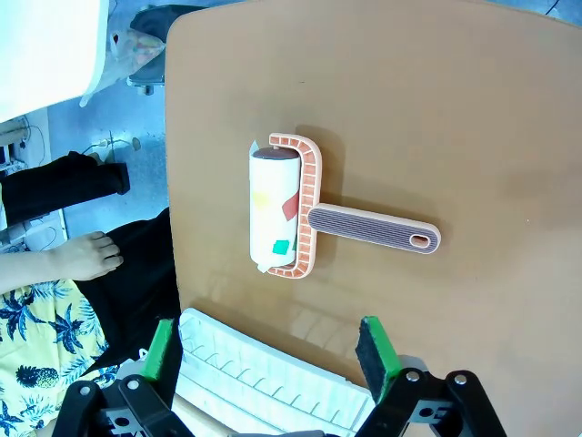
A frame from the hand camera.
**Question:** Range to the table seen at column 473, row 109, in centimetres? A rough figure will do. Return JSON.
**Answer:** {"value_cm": 20}

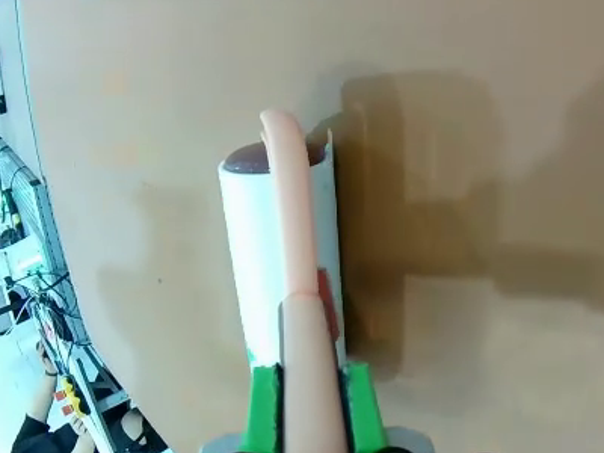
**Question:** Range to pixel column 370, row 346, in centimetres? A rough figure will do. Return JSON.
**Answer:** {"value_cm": 22}

